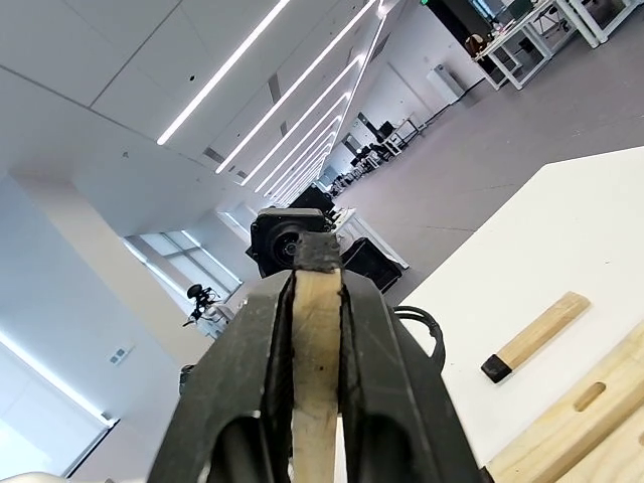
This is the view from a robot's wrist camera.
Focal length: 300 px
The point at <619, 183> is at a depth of 0.414 m.
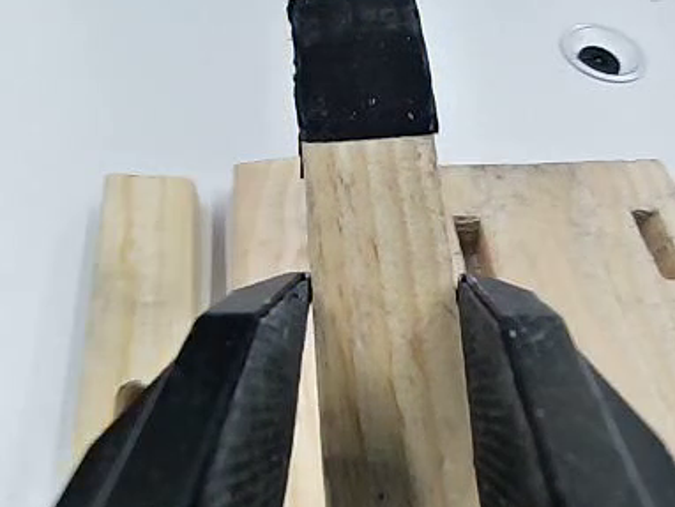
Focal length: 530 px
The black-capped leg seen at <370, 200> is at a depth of 0.101 m.
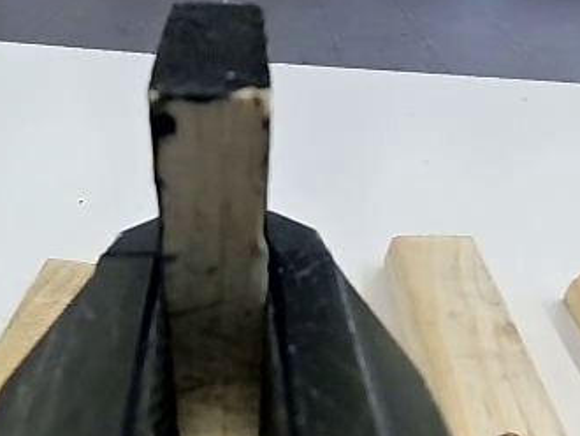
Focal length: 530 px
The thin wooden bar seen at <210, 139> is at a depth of 0.058 m.
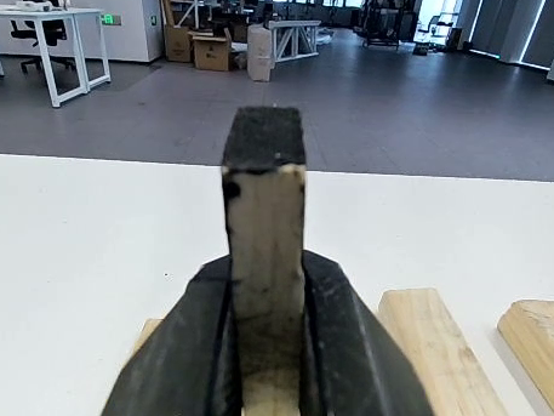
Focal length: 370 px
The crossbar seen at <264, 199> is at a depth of 0.059 m.
